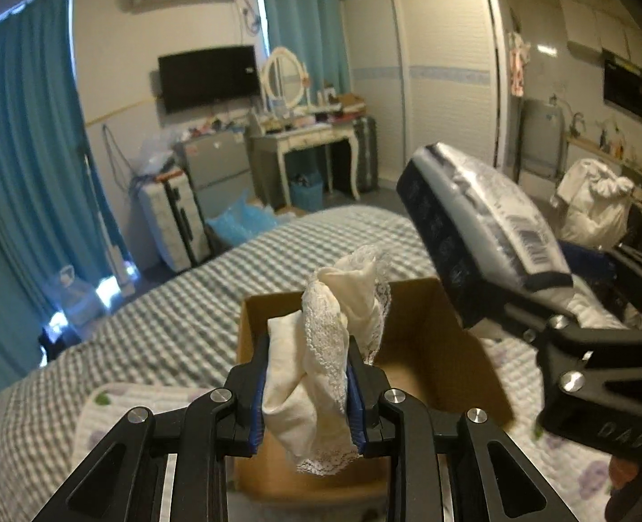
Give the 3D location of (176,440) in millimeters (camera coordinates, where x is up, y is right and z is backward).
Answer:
(-50, -40, -57)

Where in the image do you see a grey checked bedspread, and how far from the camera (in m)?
(150,327), 0.348 m

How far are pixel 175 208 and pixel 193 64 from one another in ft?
3.359

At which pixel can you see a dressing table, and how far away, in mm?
[307, 138], 1822 mm

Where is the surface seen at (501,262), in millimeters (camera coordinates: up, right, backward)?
(0, 74, -96)

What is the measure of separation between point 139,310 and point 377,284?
416 mm

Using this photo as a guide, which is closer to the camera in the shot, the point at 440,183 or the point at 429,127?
the point at 440,183

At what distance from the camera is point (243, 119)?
1847 millimetres

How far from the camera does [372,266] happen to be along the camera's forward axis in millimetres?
128

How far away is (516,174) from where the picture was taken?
2.362 meters

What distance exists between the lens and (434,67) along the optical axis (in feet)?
5.353

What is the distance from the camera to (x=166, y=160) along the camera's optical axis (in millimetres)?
1335

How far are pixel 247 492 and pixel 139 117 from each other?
6.521 ft

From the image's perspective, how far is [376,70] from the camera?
203.6 cm

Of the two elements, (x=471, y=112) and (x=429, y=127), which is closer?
(x=471, y=112)

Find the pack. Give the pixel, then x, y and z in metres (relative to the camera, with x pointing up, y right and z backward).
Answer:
(477, 223), at (0.017, 0.071, -0.110)

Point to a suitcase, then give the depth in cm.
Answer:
[177, 223], 147.5 cm

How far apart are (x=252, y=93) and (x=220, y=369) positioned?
2.067 metres

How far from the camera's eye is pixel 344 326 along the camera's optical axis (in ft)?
0.361

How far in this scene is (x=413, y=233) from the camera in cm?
51.6

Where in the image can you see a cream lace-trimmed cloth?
(333, 327)

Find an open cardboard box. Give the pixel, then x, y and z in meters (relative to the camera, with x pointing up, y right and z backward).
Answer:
[437,345], at (-0.095, 0.136, -0.291)
